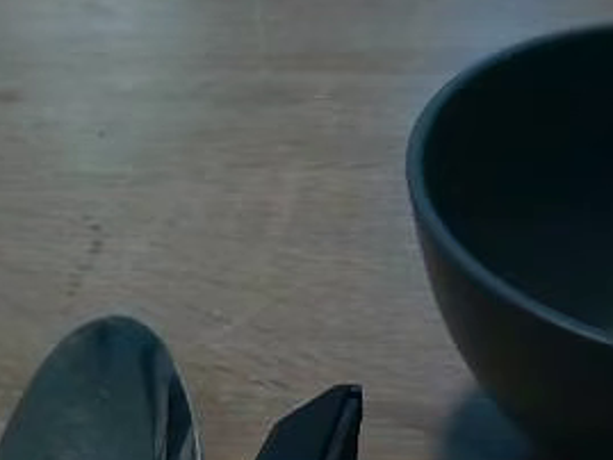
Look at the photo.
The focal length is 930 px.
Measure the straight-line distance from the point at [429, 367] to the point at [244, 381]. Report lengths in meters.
0.039
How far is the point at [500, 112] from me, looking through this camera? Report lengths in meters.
0.167
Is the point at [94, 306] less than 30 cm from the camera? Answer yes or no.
Yes.
